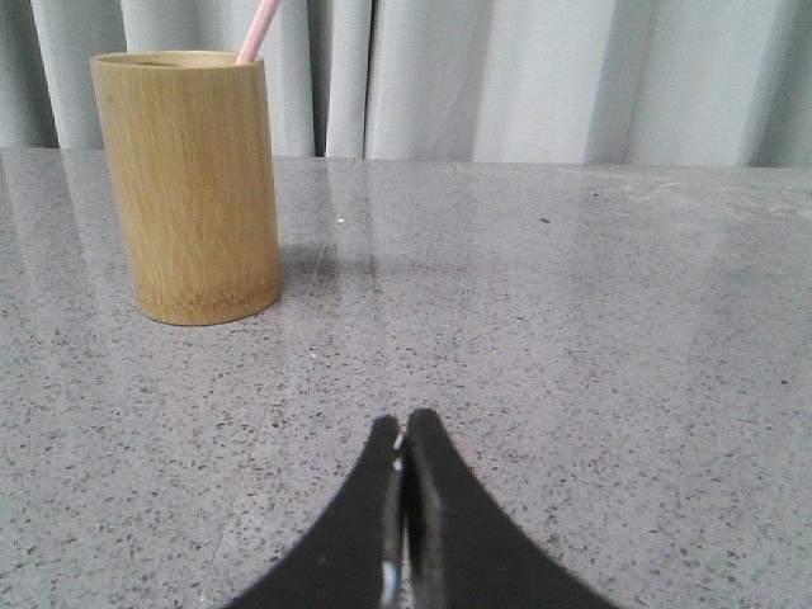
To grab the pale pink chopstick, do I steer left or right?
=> Left.
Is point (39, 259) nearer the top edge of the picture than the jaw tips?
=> Yes.
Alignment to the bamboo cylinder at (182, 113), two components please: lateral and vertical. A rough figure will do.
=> Left by 10 centimeters, then up by 5 centimeters.
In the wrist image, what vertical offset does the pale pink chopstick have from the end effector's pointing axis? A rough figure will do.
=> Up by 7 centimeters.
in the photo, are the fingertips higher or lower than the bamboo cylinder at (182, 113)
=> Lower.
